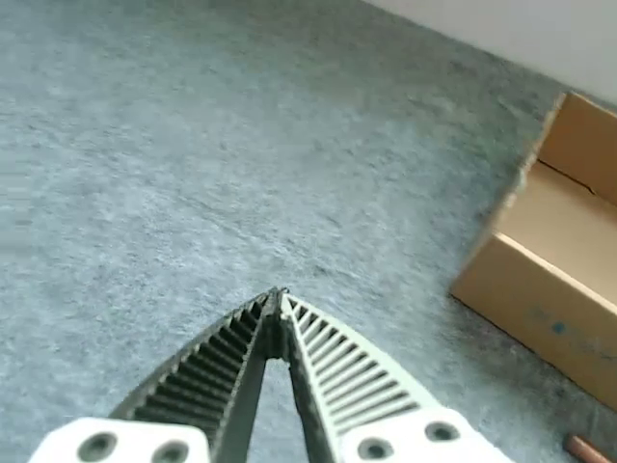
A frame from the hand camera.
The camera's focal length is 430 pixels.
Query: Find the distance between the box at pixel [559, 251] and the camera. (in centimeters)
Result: 25.9 cm
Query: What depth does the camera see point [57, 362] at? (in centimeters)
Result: 17.9 cm
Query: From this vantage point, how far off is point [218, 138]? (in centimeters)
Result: 27.0 cm
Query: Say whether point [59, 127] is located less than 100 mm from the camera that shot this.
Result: no
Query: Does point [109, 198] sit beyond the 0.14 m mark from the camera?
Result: yes
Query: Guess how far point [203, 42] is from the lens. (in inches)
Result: 12.7 in
